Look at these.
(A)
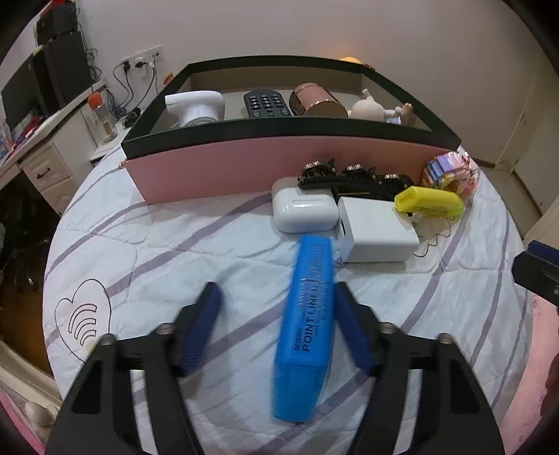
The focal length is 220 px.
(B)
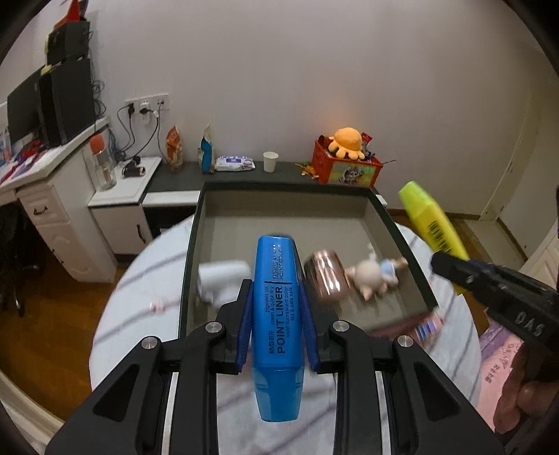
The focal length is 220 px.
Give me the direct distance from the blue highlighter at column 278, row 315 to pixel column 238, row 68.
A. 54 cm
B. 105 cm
B. 105 cm
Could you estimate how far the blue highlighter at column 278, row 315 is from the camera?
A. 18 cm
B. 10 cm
B. 10 cm
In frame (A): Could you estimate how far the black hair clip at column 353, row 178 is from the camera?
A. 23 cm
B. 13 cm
B. 13 cm
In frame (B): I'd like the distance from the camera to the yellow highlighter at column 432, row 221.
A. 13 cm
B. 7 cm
A. 13 cm
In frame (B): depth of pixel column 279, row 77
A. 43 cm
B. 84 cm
B. 84 cm
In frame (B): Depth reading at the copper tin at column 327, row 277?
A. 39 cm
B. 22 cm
B. 22 cm
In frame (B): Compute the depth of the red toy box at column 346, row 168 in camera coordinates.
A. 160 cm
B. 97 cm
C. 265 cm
B. 97 cm
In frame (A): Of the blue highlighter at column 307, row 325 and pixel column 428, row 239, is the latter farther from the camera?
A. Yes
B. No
A. Yes
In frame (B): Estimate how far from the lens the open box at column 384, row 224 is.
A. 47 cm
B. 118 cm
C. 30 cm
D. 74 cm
C. 30 cm
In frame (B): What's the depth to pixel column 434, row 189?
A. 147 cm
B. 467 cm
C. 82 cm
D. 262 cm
A. 147 cm
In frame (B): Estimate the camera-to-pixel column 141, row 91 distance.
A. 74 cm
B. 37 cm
A. 74 cm
